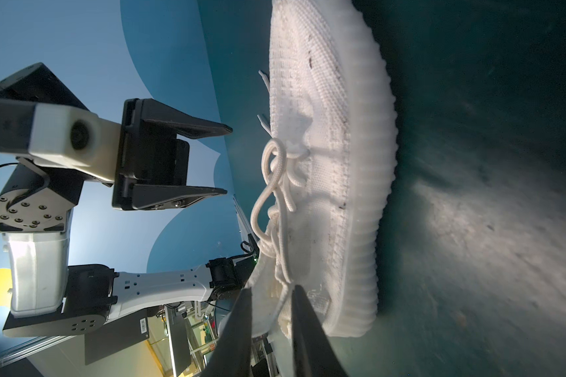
Question: Straight-line distance from the fingertips of the gripper to the shoe located at (332, 147): greater than 20 centimeters? Yes or no?
Answer: no

Question: Which way — right or left — should the gripper move to back off from the ribbed sole located at (350, 317)?
Answer: left

Question: To decrease the distance from the ribbed sole located at (350, 317), which vertical direction in the image should the gripper take?
Answer: down

